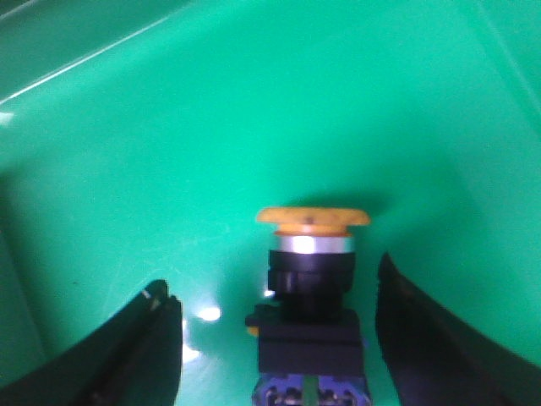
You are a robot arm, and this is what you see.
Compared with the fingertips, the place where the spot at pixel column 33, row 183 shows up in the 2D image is higher.
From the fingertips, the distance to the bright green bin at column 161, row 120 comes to 88 mm.
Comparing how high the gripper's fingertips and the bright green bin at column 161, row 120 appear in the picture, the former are lower.
